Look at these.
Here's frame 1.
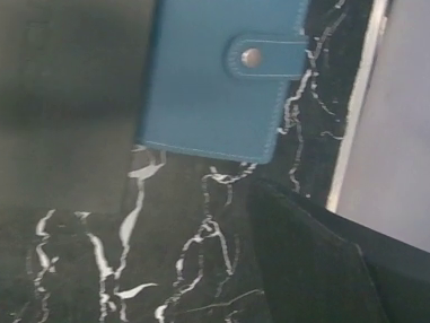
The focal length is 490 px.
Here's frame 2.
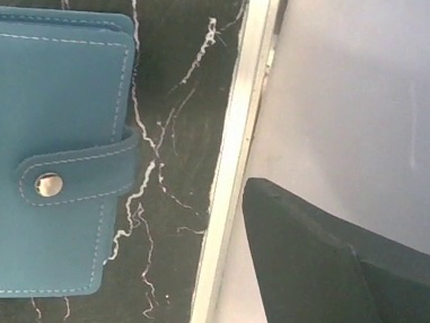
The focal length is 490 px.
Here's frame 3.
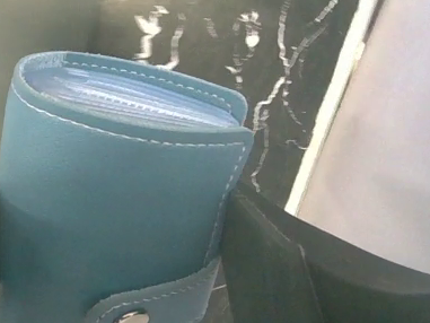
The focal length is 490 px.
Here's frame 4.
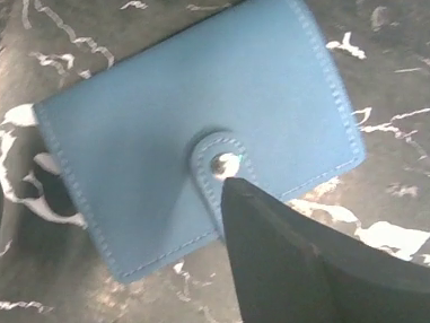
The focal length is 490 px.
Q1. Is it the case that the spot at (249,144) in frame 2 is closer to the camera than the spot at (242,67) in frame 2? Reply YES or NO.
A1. NO.

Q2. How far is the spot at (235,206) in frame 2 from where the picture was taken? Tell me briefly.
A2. About 23.2cm from the camera.

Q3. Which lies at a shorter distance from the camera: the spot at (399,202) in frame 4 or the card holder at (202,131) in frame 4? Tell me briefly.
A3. The card holder at (202,131) in frame 4 is closest.

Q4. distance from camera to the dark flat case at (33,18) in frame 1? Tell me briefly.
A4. Approximately 20.0cm.

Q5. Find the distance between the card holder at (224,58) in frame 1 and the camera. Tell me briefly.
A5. Depth: 23.6cm.

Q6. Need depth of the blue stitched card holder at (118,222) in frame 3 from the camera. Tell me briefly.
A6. Estimated at 11.5cm.

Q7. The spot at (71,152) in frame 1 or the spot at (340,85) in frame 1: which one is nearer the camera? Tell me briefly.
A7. That would be the spot at (71,152) in frame 1.

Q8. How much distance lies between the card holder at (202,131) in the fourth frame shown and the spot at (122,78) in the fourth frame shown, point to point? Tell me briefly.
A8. Roughly 3.4cm.

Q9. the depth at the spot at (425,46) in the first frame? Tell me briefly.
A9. Maybe 28.2cm.

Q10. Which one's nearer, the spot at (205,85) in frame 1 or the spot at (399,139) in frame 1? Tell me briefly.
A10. The spot at (205,85) in frame 1, by the look of it.

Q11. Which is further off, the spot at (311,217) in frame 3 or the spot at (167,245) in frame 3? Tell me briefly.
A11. I'd go with the spot at (311,217) in frame 3.

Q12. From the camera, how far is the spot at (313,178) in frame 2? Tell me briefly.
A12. It's roughly 20.7cm from the lens.

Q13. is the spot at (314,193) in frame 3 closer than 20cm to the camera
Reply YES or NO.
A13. NO.

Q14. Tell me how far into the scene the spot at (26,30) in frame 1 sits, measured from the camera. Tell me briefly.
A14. The spot at (26,30) in frame 1 sits about 20.0cm away.

